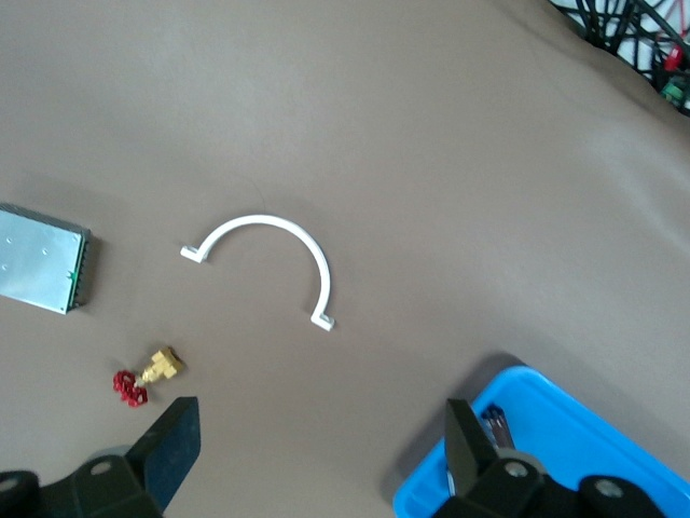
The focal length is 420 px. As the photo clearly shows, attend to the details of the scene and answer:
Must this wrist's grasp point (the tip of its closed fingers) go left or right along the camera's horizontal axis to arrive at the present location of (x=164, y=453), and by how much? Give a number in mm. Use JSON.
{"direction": "left", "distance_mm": 44}

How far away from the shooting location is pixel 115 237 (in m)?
0.510

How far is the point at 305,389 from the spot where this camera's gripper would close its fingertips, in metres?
0.392

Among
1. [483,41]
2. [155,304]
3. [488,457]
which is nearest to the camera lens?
[488,457]

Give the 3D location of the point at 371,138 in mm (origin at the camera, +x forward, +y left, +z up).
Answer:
(487, -27, 145)

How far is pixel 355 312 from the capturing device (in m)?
0.522

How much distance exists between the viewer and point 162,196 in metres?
0.501

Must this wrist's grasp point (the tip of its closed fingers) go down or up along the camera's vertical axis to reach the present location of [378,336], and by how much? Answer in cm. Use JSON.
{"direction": "down", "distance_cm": 2.9}

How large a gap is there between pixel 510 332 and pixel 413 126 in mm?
280

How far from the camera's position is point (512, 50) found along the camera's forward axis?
1.535ft

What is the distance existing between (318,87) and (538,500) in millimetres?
466

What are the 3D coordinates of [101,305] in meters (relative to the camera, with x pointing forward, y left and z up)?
(0.525, 0.312, -0.054)

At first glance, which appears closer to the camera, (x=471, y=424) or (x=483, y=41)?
(x=471, y=424)

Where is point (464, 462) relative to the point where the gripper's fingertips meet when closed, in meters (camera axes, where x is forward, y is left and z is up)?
(-0.040, -0.045, 0.003)

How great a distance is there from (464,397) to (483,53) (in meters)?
0.417

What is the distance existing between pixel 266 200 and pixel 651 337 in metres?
0.510

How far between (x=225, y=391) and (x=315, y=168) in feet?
1.006

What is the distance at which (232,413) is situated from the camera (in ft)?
1.797

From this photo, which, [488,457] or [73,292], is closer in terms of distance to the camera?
[488,457]

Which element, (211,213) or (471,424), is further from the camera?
(211,213)

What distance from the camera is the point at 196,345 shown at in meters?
0.532

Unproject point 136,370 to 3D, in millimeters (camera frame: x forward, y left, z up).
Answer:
(539, 276, -139)

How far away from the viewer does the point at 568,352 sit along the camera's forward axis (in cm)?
52.8

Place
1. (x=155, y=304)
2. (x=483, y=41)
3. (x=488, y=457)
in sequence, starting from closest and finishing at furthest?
(x=488, y=457)
(x=483, y=41)
(x=155, y=304)

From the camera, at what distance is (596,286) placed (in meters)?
0.513

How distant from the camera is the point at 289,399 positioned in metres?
0.543

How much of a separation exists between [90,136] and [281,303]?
301 mm
